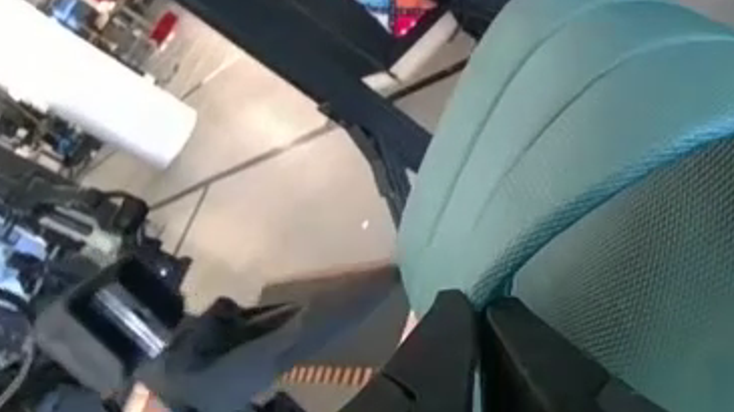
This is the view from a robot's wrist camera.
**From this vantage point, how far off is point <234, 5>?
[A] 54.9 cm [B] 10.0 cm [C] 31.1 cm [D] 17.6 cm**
[A]

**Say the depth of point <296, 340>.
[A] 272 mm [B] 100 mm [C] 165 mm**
[A]

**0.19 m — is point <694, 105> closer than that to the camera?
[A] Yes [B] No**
[A]

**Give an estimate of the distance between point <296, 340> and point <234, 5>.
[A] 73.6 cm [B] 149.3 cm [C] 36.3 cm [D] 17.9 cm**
[C]

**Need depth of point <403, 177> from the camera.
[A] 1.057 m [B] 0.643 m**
[B]

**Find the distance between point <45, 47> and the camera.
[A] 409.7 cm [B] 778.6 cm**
[A]

